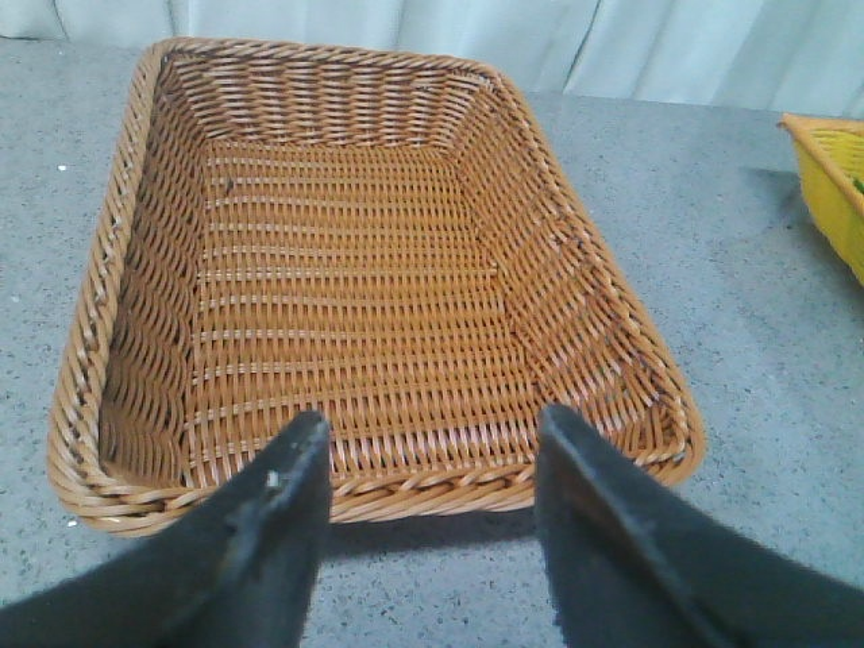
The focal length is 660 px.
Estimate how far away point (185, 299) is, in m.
0.325
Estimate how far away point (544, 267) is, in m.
0.363
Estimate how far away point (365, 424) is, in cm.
30.2
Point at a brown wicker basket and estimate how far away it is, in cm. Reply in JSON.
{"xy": [123, 447], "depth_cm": 23.4}
